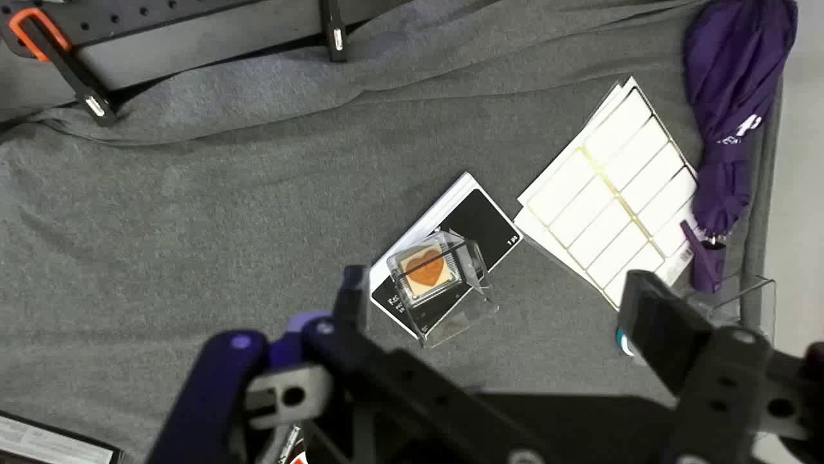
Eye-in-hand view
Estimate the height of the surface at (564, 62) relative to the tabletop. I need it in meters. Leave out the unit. 0.000
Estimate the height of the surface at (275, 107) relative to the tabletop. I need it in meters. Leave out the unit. 0.028
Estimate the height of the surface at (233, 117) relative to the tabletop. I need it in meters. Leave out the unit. 0.026
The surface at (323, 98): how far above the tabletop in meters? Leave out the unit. 0.025
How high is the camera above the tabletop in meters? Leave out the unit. 0.531
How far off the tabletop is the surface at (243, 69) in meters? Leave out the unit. 0.022
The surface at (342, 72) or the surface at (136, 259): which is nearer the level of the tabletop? surface at (136, 259)
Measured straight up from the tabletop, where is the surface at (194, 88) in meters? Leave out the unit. 0.024
